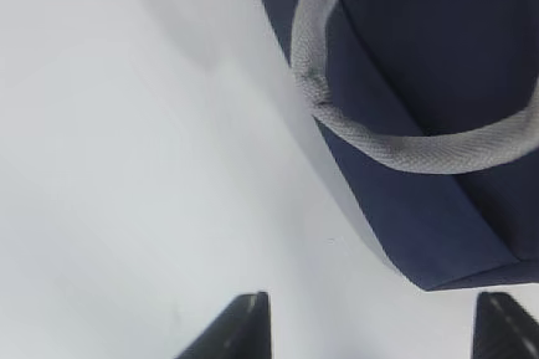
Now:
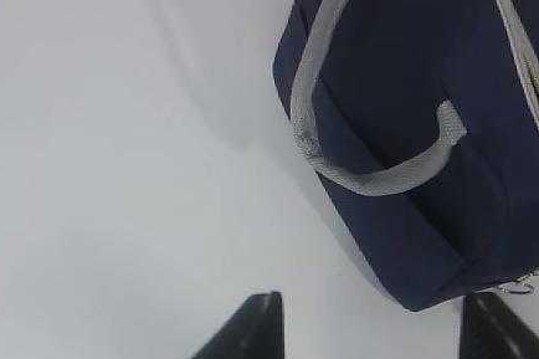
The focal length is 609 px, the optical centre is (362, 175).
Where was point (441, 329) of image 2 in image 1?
[452, 307]
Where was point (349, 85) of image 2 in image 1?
[383, 11]
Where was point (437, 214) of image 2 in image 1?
[491, 201]
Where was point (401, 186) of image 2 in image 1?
[452, 167]
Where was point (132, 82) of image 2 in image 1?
out of view
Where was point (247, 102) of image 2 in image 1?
[218, 5]
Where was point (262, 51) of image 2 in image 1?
out of view
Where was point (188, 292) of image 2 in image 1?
[141, 260]
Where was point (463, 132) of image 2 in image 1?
out of view
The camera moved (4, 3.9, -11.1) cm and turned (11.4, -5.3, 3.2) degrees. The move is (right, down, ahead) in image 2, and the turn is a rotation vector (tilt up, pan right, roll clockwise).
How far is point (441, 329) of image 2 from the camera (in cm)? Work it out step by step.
Same point in image 1: (452, 307)
Lens distortion: small
With the camera's turn undone = (452, 307) rotated by (-11.4, 5.3, -3.2) degrees = (530, 438)
Parallax in y = 438 - 329 = 109 px
Pixels from centre = 438 - 175 = 263 px
Depth = (focal length * move down - pixels from centre * move ahead) / parallax = (609 * 3.9 - 263 * (-11.1)) / 109 = (2375.1 - (-2919.3)) / 109 = 5294.4 / 109 = 48.6 cm
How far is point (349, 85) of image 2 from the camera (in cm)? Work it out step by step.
Same point in image 1: (383, 11)
Lens distortion: small
With the camera's turn undone = (383, 11) rotated by (-11.4, 5.3, -3.2) degrees = (433, 133)
Parallax in x = 433 - 349 = 84 px
Pixels from centre = 433 - 362 = 71 px
Depth = (focal length * move right - pixels from centre * move ahead) / parallax = (609 * 4 - 71 * (-11.1)) / 84 = (2436 - (-788.1)) / 84 = 3224.1 / 84 = 38.4 cm
